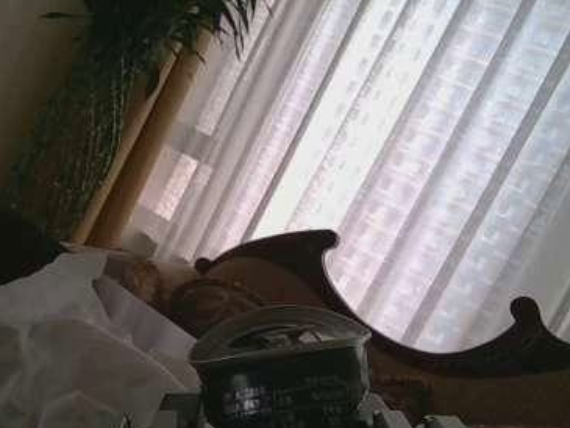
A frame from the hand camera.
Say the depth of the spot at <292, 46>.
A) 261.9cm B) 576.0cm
A
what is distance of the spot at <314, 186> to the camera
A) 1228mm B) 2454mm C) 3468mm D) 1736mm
B
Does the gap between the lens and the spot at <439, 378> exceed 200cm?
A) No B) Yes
A
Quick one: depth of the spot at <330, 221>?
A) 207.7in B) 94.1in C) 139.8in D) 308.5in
B
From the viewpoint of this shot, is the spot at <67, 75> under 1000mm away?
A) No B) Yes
A
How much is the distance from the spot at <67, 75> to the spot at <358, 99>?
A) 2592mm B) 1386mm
B
